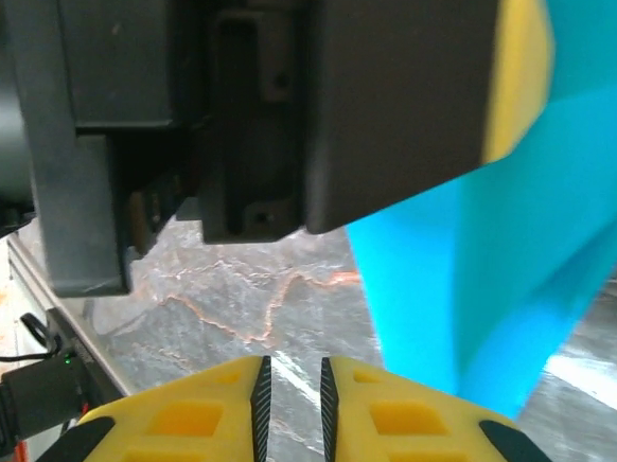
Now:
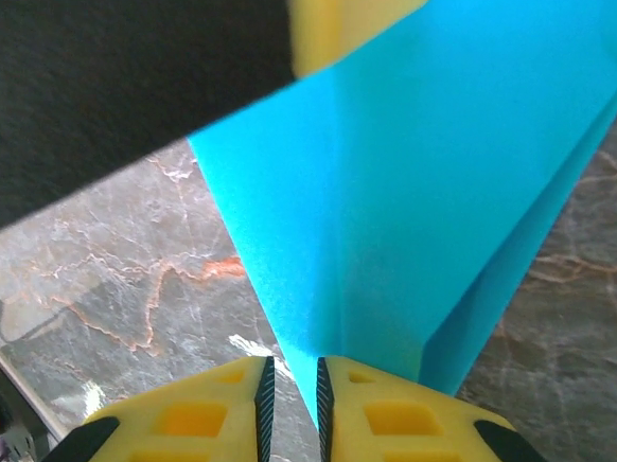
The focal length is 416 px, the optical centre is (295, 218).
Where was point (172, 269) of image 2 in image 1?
[300, 276]
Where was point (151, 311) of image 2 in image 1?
[272, 309]
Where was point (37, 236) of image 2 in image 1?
[166, 243]
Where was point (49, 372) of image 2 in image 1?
[150, 361]
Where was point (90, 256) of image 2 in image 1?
[219, 263]
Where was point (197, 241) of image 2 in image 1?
[329, 255]
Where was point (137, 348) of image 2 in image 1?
[251, 340]
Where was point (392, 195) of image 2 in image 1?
[502, 231]
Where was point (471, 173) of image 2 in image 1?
[563, 219]
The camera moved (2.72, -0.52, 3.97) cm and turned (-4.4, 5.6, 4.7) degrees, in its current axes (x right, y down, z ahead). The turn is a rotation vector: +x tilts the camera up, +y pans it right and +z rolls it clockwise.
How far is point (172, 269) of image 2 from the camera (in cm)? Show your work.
Same point in image 1: (300, 276)
Lens distortion: small
Corrected for the turn = (300, 276) rotated by (4.4, -5.6, -4.7) degrees = (263, 245)
Shift in x = 263 - 172 = 91 px
Pixels from centre = 263 - 295 = -32 px
Depth = (focal length · move right - pixels from centre · move ahead) / shift = (416 · 2.72 - (-32) · 3.97) / 91 = (1131.52 - (-127.04)) / 91 = 1258.56 / 91 = 13.8 cm
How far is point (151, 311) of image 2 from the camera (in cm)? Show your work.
Same point in image 1: (272, 309)
Lens distortion: small
Corrected for the turn = (272, 309) rotated by (4.4, -5.6, -4.7) degrees = (238, 280)
Shift in x = 238 - 151 = 87 px
Pixels from centre = 238 - 295 = -57 px
Depth = (focal length · move right - pixels from centre · move ahead) / shift = (416 · 2.72 - (-57) · 3.97) / 87 = (1131.52 - (-226.29)) / 87 = 1357.81 / 87 = 15.6 cm
